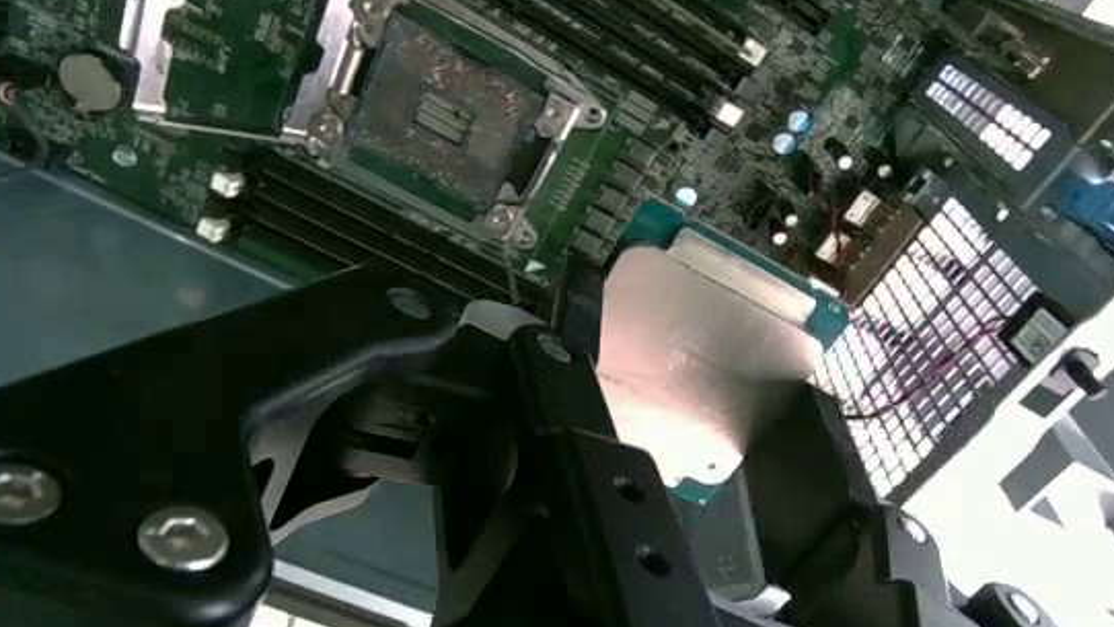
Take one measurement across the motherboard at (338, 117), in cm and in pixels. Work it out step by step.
Real size ≈ 31.7 cm
Edges: (31, 117), (890, 117)
Size in the image = 890 - 31 = 859 px
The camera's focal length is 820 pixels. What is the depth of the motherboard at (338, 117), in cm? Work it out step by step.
Distance = focal length × real size / size in the image = 820 × 31.7 / 859 = 30.3 cm
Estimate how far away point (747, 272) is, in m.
0.14
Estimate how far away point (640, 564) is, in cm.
7.7
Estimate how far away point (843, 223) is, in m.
0.31
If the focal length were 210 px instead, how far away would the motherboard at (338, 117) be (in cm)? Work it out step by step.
Distance = focal length × real size / size in the image = 210 × 31.7 / 859 = 7.7 cm
